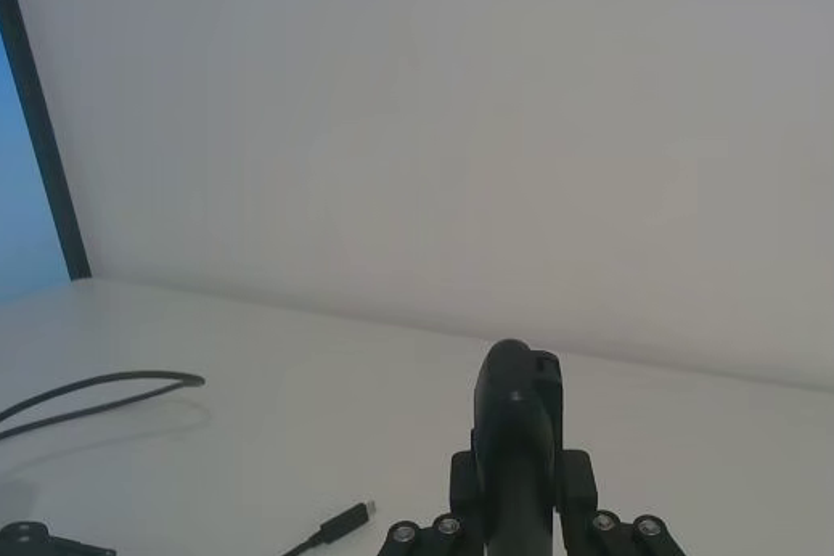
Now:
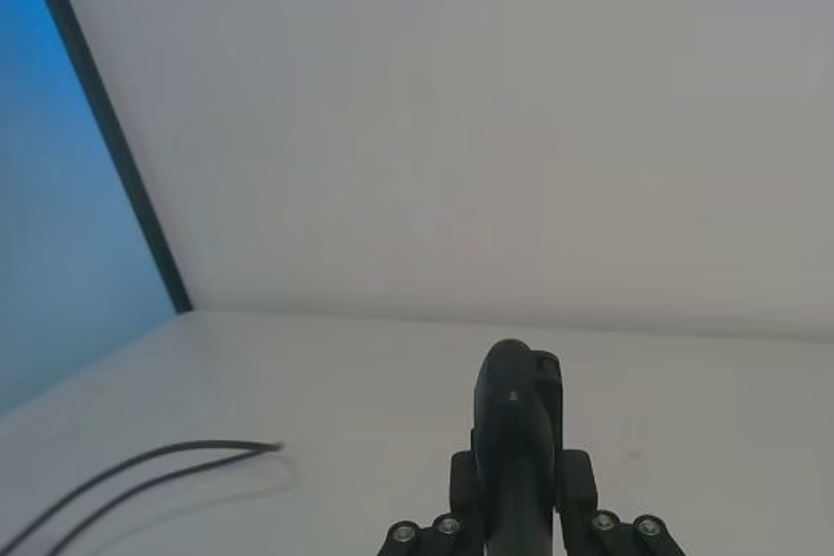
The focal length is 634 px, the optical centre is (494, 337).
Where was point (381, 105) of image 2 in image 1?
[322, 86]
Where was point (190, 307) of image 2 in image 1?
[88, 274]
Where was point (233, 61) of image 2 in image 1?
[169, 20]
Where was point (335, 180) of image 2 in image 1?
[265, 158]
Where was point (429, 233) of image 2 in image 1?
[359, 224]
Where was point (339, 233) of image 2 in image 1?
[265, 214]
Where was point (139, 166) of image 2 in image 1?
[50, 117]
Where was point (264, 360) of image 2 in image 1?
[167, 335]
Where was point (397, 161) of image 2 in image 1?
[333, 145]
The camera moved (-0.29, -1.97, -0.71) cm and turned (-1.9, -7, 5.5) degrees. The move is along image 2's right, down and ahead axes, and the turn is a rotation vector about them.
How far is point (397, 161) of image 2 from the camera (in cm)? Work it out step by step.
Same point in image 1: (333, 145)
Lens distortion: small
Without the rotation = (333, 145) rotated by (1.9, 7, -5.5) degrees = (394, 139)
Shift in y = 139 - 161 = -22 px
Pixels from centre = 139 - 337 = -198 px
Depth = (focal length · move down - pixels from centre · move ahead) / shift = (634 · (-1.97) - (-198) · (-0.71)) / (-22) = (-1248.98 - 140.58) / (-22) = -1389.56 / (-22) = 63.2 cm
